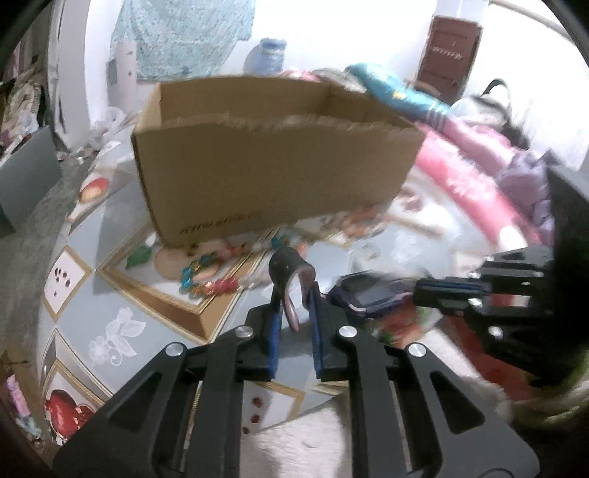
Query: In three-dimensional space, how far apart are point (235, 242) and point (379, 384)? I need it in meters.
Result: About 0.177 m.
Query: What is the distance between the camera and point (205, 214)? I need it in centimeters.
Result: About 17.5 cm.
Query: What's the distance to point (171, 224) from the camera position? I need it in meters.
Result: About 0.166 m.
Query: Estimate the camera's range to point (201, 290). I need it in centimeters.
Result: About 16.0 cm.
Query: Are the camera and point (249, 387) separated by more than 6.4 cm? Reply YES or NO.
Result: YES.
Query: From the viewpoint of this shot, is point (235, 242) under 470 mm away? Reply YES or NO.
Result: YES.
